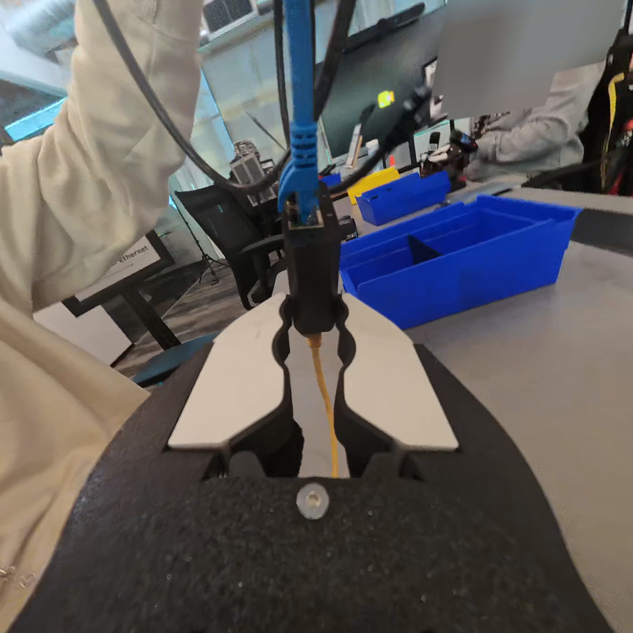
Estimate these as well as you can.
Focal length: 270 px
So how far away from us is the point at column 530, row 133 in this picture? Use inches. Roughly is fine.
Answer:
Roughly 38 in.
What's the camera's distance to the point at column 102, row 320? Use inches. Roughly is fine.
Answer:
It's roughly 97 in from the lens.
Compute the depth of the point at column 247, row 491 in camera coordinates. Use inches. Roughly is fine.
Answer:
Around 2 in.
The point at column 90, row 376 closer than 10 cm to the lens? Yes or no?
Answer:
no
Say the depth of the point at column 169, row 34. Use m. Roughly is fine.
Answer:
The camera is 0.23 m from the point at column 169, row 34.
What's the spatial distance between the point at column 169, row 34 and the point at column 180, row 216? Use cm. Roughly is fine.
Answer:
About 485 cm.
